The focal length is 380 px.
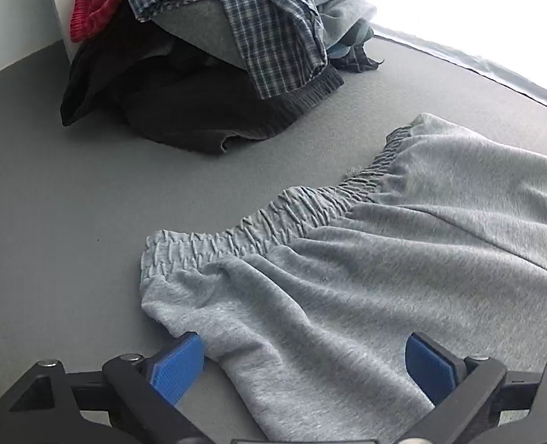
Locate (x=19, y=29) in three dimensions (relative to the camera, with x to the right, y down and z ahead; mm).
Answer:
(-397, -304, 433)

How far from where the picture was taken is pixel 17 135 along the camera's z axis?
461 mm

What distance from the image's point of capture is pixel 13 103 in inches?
18.15

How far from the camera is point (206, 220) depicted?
0.320 metres

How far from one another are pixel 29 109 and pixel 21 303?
359 millimetres

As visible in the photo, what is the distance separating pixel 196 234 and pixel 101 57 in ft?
0.871

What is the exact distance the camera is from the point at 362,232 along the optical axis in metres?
0.266

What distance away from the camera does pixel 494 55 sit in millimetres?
535

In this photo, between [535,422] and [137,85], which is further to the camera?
[137,85]

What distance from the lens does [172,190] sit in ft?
1.142

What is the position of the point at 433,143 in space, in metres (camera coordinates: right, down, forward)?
(0.137, -0.070, 0.302)

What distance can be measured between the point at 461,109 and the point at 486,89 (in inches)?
4.32

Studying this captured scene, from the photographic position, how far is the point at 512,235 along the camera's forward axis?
25.3 cm

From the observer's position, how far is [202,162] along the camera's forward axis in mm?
376

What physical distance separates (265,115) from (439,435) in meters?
0.371

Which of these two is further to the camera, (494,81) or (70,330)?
(494,81)

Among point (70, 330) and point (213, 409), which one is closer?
point (213, 409)
